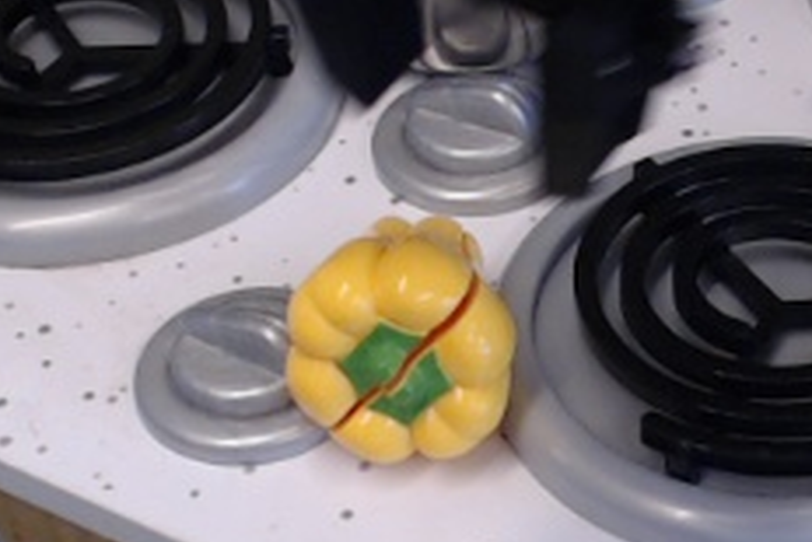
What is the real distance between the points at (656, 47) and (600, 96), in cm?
1.4
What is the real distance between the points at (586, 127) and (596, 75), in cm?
1.4
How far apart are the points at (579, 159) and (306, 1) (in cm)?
6.2
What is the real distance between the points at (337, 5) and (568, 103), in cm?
5.9
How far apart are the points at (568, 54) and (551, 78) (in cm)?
0.9
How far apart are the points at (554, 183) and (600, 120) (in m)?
0.025
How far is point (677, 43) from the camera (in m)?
0.376
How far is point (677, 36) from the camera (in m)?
0.376
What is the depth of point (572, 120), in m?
0.391
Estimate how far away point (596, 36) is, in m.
0.372
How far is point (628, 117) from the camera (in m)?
0.419
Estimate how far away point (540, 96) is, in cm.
39.1
